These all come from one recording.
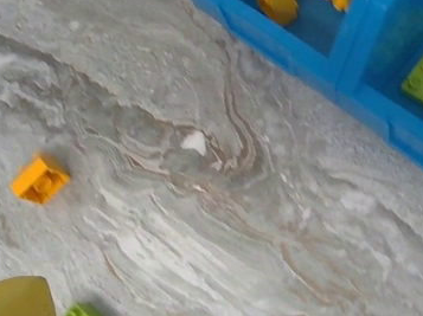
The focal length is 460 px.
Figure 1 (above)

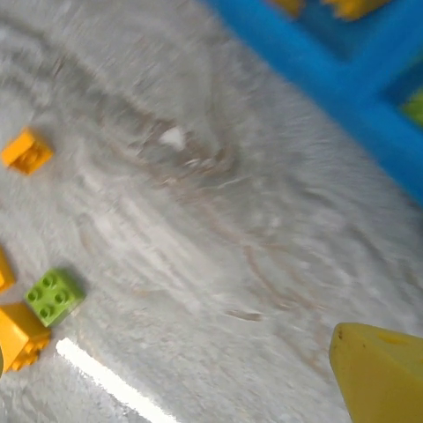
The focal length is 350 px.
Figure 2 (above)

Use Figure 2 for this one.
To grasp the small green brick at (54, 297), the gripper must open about 0.038 metres.
